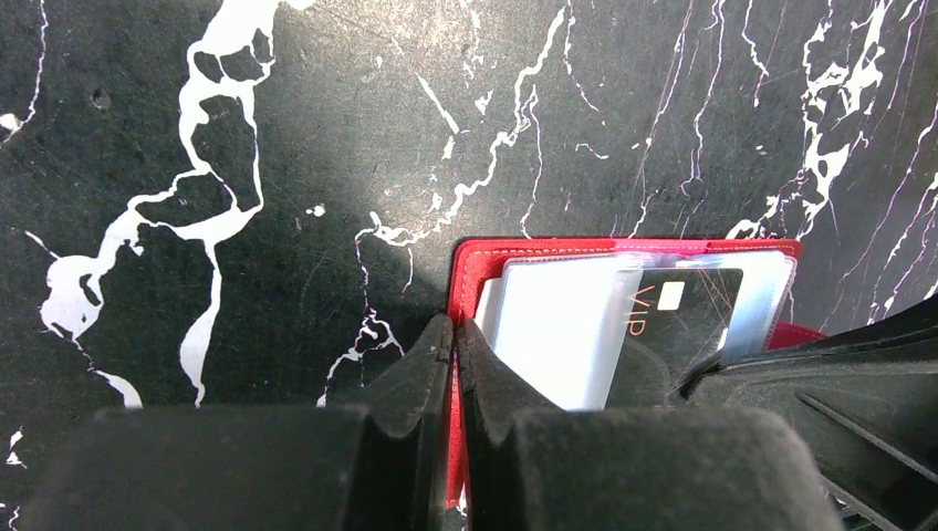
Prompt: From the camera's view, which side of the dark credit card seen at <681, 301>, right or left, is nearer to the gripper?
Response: left

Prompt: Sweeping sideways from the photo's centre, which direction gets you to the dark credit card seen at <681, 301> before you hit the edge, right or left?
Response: right

